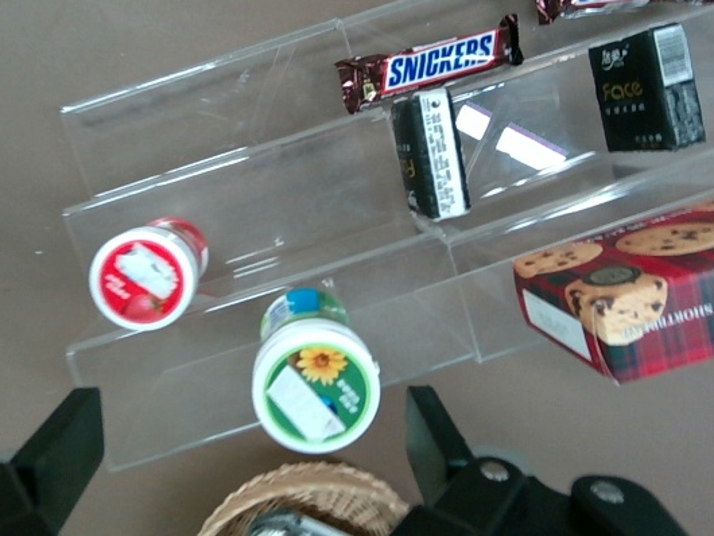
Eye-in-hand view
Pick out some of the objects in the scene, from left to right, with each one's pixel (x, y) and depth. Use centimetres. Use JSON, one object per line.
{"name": "white jar red lid", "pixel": [142, 279], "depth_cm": 27.3}
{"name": "white jar green lid", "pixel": [315, 388], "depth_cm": 21.7}
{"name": "brown wicker basket", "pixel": [352, 500], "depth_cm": 43.4}
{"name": "Snickers candy bar", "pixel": [365, 81], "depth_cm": 39.6}
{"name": "Snickers candy bar", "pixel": [429, 150], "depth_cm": 29.9}
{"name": "red plaid cookie box", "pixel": [632, 300], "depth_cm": 21.8}
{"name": "small black box", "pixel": [648, 100], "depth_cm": 30.7}

